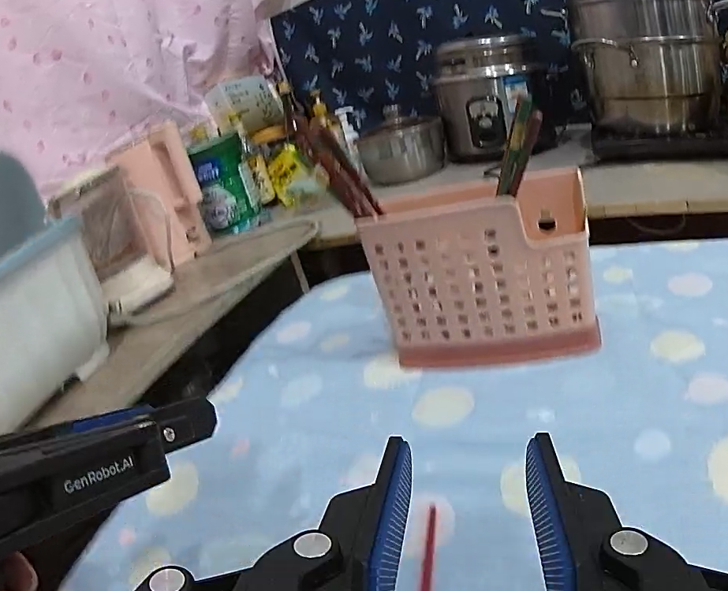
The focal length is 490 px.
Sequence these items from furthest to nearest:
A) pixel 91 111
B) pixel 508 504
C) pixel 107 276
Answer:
1. pixel 91 111
2. pixel 107 276
3. pixel 508 504

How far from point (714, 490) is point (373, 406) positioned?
0.912ft

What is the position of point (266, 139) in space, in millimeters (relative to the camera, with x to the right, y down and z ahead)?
(-263, -400, 1211)

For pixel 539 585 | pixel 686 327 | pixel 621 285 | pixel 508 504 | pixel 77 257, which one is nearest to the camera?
pixel 539 585

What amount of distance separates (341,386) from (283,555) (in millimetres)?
385

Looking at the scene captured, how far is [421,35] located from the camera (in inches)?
44.26

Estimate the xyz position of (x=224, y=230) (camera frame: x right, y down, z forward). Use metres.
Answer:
(-0.293, -0.136, 0.985)

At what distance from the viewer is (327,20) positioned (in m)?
1.200

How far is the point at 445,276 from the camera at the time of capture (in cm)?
38.9

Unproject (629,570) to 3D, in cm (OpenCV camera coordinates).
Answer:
(4.0, 4.4, 6.0)

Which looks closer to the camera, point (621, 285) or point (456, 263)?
point (456, 263)

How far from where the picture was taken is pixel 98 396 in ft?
1.543

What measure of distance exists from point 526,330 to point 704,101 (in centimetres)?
62.9

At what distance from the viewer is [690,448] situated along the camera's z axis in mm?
249

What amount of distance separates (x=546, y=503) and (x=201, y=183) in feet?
3.166

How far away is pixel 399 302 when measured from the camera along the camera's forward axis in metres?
0.422

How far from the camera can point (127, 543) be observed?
0.347m

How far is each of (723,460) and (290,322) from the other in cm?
51.2

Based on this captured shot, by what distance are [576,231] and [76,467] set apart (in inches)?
15.19

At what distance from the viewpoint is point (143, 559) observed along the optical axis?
326 millimetres

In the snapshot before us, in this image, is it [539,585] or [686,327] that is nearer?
[539,585]

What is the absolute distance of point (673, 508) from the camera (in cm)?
21.8

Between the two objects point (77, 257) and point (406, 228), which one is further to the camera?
point (77, 257)
